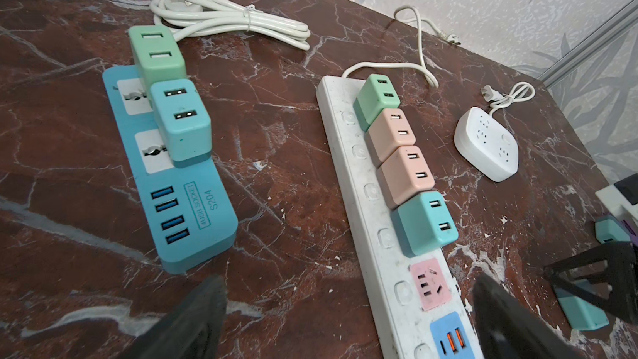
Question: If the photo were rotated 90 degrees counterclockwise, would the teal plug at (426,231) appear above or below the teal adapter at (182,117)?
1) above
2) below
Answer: 1

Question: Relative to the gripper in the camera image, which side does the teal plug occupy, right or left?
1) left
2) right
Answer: 2

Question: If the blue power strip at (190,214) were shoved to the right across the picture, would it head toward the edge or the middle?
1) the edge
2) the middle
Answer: 2

